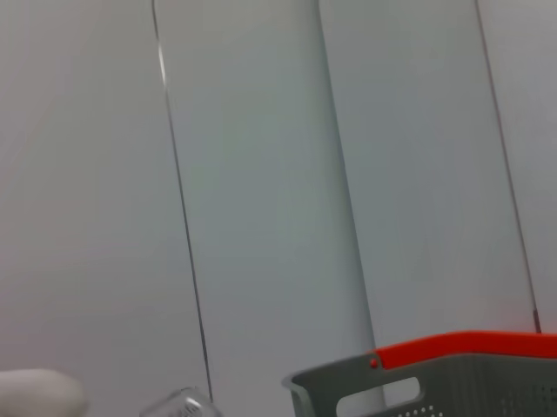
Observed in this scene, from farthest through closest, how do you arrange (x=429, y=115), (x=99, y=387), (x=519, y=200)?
(x=99, y=387) → (x=429, y=115) → (x=519, y=200)

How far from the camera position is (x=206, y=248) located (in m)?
0.881

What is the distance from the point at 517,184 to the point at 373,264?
0.320m

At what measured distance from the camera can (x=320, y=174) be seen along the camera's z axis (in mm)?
929

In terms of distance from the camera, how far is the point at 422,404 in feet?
1.961

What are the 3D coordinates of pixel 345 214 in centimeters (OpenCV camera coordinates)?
(11.0, 0.7, 93.5)

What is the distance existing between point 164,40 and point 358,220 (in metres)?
0.438

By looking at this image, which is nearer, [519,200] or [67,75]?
[519,200]

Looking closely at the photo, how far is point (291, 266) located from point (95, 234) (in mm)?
325

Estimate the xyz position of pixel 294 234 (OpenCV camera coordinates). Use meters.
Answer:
(0.018, 0.044, 0.919)

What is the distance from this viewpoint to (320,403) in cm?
55.0

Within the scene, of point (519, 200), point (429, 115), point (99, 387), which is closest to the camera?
point (519, 200)

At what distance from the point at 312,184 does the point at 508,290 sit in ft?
1.347

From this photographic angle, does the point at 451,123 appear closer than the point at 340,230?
Yes

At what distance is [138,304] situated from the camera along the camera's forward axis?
843 mm

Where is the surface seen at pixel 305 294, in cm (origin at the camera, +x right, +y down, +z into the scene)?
(3.8, 14.9, 92.0)

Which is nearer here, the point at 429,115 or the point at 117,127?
the point at 429,115

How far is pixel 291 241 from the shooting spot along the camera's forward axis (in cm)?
91.7

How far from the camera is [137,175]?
85.4 centimetres

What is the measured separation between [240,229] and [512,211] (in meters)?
0.455

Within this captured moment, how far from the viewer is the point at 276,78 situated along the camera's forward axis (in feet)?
3.013

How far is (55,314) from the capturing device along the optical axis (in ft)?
2.633

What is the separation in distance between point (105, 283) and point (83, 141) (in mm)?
226
